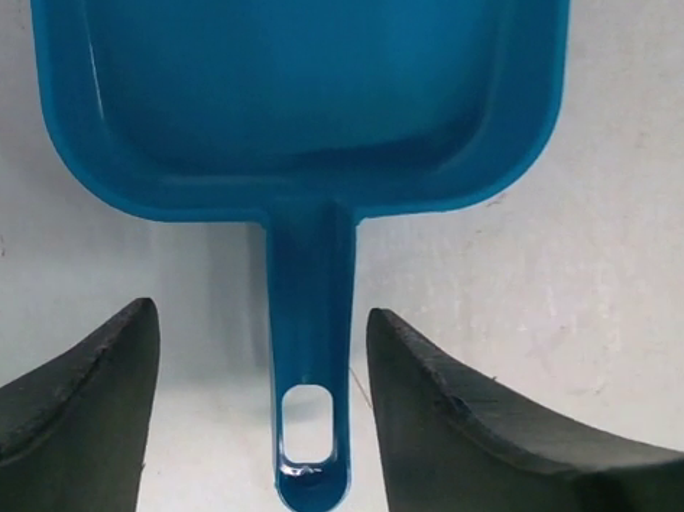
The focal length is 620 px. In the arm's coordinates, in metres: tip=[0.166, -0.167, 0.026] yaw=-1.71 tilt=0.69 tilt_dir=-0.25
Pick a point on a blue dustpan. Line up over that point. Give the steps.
Blue dustpan: pixel (301, 52)
Going straight down, the gripper lands at: (252, 302)
Error right in the picture ≈ 0.012 m
Error up in the picture ≈ 0.064 m
Picture right, in the arm's axes = (cos(yaw), sin(yaw)) = (cos(-1.71), sin(-1.71)) = (-0.139, -0.990)
Picture up, in the arm's axes = (-sin(yaw), cos(yaw)) = (0.990, -0.139)
Move = error right × picture right + error up × picture up = 0.012 × (-0.139, -0.990) + 0.064 × (0.990, -0.139) = (0.062, -0.021) m
New position = tip + move = (0.166, -0.167) + (0.062, -0.021) = (0.228, -0.188) m
Length of the move = √(0.062² + (-0.021)²) = 0.065 m
Already lined up (within 0.02 m)? 0.065 ≥ 0.02, so no
